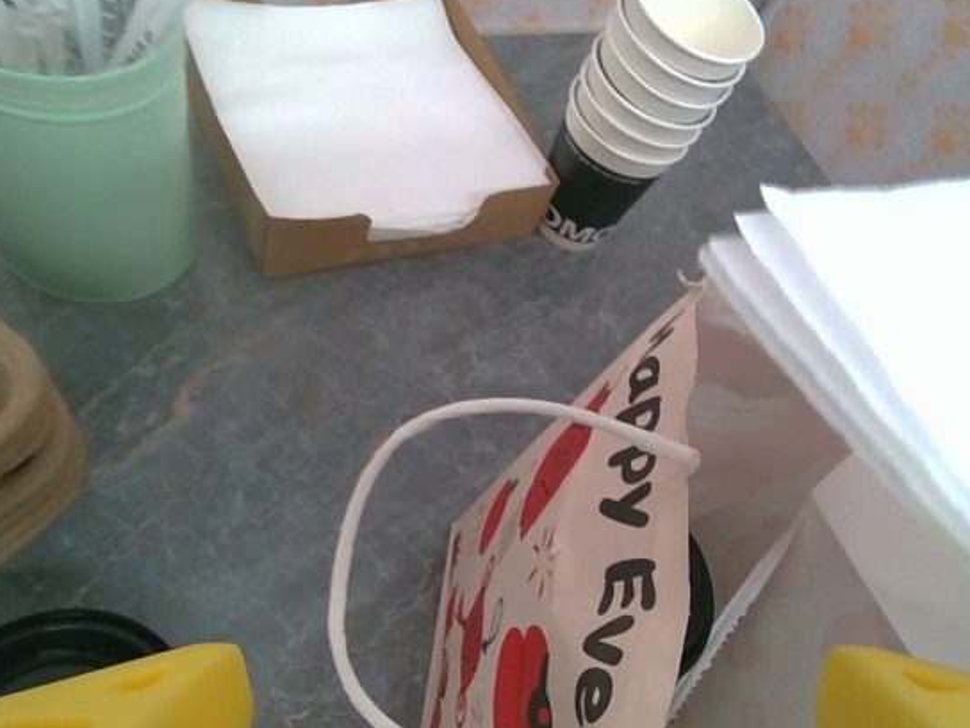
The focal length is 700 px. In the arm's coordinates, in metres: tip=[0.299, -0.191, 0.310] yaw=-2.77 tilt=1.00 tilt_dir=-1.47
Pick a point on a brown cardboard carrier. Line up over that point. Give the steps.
Brown cardboard carrier: at (287, 247)
Going straight down, the gripper lands at: (408, 723)
Offset right in the picture ≈ -0.051 m
Offset up in the picture ≈ 0.280 m
Picture right, in the arm's axes = (cos(yaw), sin(yaw)) = (cos(-2.77), sin(-2.77)) = (-0.932, -0.363)
Picture up, in the arm's axes = (-sin(yaw), cos(yaw)) = (0.363, -0.932)
Move = offset right × picture right + offset up × picture up = -0.051 × (-0.932, -0.363) + 0.280 × (0.363, -0.932) = (0.149, -0.242) m
Goal = tip + move = (0.299, -0.191) + (0.149, -0.242) = (0.448, -0.433) m
Distance to move = √(0.149² + (-0.242)²) = 0.284 m
Lined up before moving (within 0.02 m)? 0.284 ≥ 0.02, so no
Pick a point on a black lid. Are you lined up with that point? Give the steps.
Black lid: at (41, 648)
Going straight down, the gripper lands at: (408, 723)
Offset right in the picture ≈ -0.111 m
Offset up in the picture ≈ 0.038 m
Picture right, in the arm's axes = (cos(yaw), sin(yaw)) = (cos(-2.77), sin(-2.77)) = (-0.932, -0.363)
Picture up, in the arm's axes = (-sin(yaw), cos(yaw)) = (0.363, -0.932)
Move = offset right × picture right + offset up × picture up = -0.111 × (-0.932, -0.363) + 0.038 × (0.363, -0.932) = (0.117, 0.005) m
Goal = tip + move = (0.299, -0.191) + (0.117, 0.005) = (0.416, -0.186) m
Distance to move = √(0.117² + 0.005²) = 0.117 m
Lined up (within 0.02 m)? 0.117 ≥ 0.02, so no
